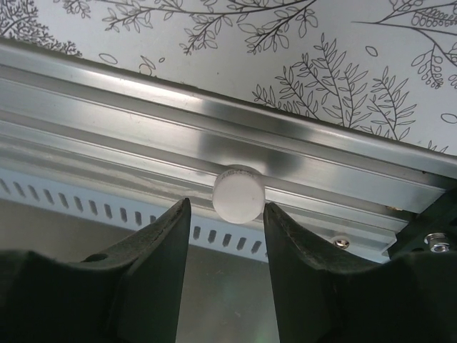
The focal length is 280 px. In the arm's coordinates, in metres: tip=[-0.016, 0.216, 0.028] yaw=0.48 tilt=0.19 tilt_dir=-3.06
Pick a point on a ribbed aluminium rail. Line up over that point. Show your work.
Ribbed aluminium rail: at (108, 108)
Going straight down, the gripper lands at: (228, 197)
Offset right in the picture: about -0.064 m
Offset up in the picture: about 0.041 m
Picture right, in the arm's axes = (cos(yaw), sin(yaw)) = (cos(0.48), sin(0.48)) = (0.887, 0.462)
Picture up, in the arm's axes = (-sin(yaw), cos(yaw)) = (-0.462, 0.887)
Move = offset right * picture right + offset up * picture up = -0.064 * (0.887, 0.462) + 0.041 * (-0.462, 0.887) = (-0.076, 0.007) m
Goal = tip + move = (-0.016, 0.216) + (-0.076, 0.007) = (-0.092, 0.223) m
Distance to move = sqrt((-0.076)^2 + 0.007^2) = 0.076 m
Already lined up (within 0.02 m)? 0.076 >= 0.02, so no
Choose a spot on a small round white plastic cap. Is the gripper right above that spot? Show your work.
Small round white plastic cap: at (238, 194)
Going straight down, the gripper lands at: (228, 197)
Offset right in the picture: about 0.005 m
Offset up in the picture: about 0.002 m
Picture right, in the arm's axes = (cos(yaw), sin(yaw)) = (cos(0.48), sin(0.48)) = (0.887, 0.462)
Picture up, in the arm's axes = (-sin(yaw), cos(yaw)) = (-0.462, 0.887)
Move = offset right * picture right + offset up * picture up = 0.005 * (0.887, 0.462) + 0.002 * (-0.462, 0.887) = (0.004, 0.004) m
Goal = tip + move = (-0.016, 0.216) + (0.004, 0.004) = (-0.012, 0.220) m
Distance to move = sqrt(0.004^2 + 0.004^2) = 0.006 m
Lined up (within 0.02 m)? 0.006 < 0.02, so yes
